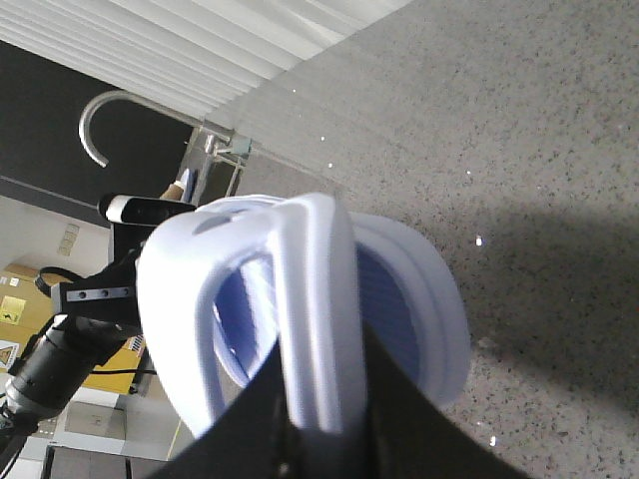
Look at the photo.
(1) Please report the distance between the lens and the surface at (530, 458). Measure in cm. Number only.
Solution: 29.1
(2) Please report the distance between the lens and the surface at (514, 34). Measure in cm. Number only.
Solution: 44.0
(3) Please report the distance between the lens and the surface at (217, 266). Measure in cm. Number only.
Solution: 10.7
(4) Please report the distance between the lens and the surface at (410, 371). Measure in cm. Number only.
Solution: 14.2
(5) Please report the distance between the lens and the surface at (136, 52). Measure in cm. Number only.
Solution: 133.3
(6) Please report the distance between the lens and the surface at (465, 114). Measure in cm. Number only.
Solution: 46.4
